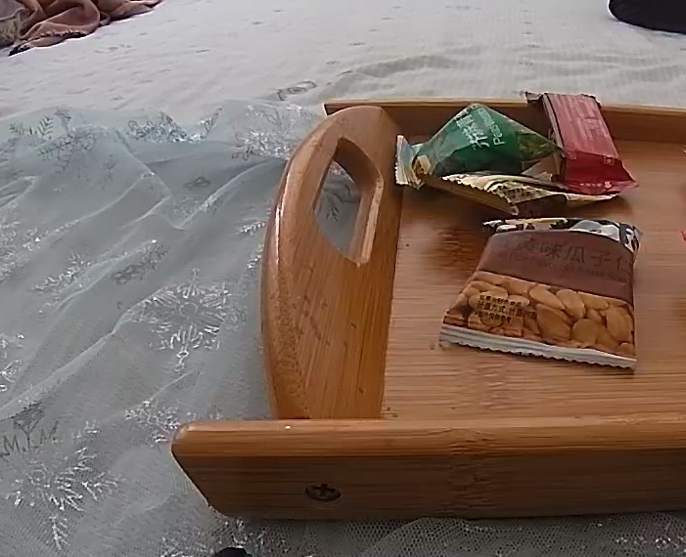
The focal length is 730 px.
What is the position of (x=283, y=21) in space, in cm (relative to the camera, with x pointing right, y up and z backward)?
(-7.6, 28.8, -78.8)

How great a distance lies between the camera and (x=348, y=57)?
0.574 meters

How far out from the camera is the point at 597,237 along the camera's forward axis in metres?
0.214

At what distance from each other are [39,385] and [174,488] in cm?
6.7

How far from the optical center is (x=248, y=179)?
1.038 feet

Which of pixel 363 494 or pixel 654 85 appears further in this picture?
pixel 654 85

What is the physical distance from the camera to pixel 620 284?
0.200 metres

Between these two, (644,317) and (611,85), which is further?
(611,85)

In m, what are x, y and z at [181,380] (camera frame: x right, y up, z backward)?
(-0.048, -0.028, -0.209)

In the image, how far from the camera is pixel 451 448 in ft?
0.462

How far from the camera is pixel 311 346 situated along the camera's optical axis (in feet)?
0.568

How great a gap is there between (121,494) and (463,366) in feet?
0.312

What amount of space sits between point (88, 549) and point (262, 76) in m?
0.439

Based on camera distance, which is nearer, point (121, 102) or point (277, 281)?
point (277, 281)

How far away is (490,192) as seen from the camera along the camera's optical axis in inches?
9.89

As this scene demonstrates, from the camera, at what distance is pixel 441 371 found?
19.1cm

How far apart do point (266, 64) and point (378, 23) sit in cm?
21.2

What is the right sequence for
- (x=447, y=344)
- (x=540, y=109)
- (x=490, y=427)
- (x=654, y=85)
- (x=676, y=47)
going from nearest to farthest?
(x=490, y=427) → (x=447, y=344) → (x=540, y=109) → (x=654, y=85) → (x=676, y=47)

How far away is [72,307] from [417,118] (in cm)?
18.8

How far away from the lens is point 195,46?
698 mm

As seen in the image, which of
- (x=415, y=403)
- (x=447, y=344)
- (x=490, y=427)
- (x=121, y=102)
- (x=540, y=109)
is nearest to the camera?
(x=490, y=427)

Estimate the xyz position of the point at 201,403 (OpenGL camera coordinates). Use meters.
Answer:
(-0.040, -0.033, -0.200)
